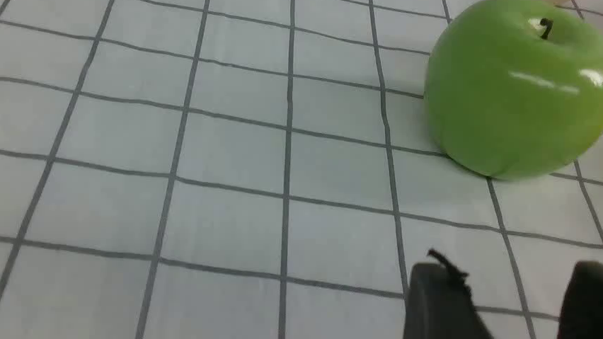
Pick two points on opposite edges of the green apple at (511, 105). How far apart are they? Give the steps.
Real size ≈ 7.8 cm
Endpoints: (484, 174), (552, 5)
Size in pixels = √((552 - 484)² + (174 - 5)²) = 182 px
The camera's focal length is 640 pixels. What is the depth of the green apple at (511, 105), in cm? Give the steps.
Depth = focal length · real size / size in pixels = 640 · 7.8 / 182 = 27.4 cm
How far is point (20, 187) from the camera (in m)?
0.246
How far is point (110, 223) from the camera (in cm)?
24.3
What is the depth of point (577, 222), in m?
0.291
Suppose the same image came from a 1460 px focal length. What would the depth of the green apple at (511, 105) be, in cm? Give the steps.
Depth = focal length · real size / size in pixels = 1460 · 7.8 / 182 = 62.6 cm
